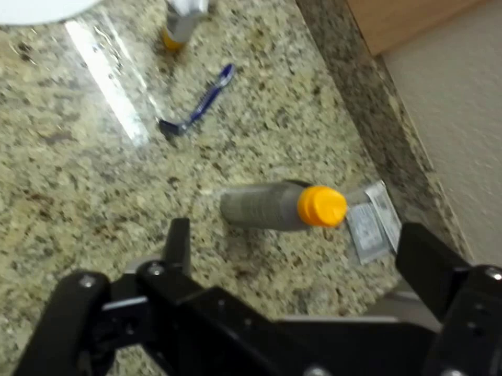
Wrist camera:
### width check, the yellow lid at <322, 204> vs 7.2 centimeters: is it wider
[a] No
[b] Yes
[a]

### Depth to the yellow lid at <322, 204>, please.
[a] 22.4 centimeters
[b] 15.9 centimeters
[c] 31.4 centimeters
[c]

